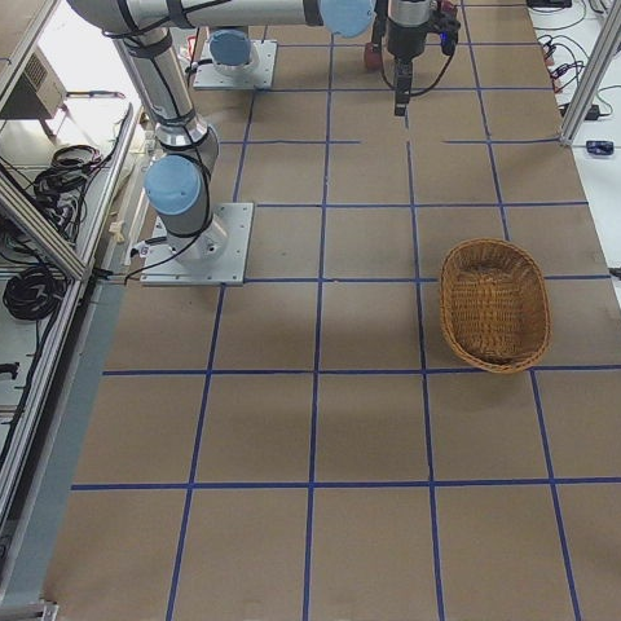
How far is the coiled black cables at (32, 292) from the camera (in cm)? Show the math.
Edges: (20, 317), (44, 267)
Physical span ≈ 21.4 cm
Span in pixels = √((44 - 20)² + (317 - 267)²) = 55 px
Focal length ≈ 470 px
Distance from the camera = focal length × physical span / span in pixels = 470 × 21.4 / 55 = 182.9 cm
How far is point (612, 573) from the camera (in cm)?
86.8
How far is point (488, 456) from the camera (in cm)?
97.2
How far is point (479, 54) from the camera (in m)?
1.64
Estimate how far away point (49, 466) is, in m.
1.75
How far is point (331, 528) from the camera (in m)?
0.91
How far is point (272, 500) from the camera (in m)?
0.93
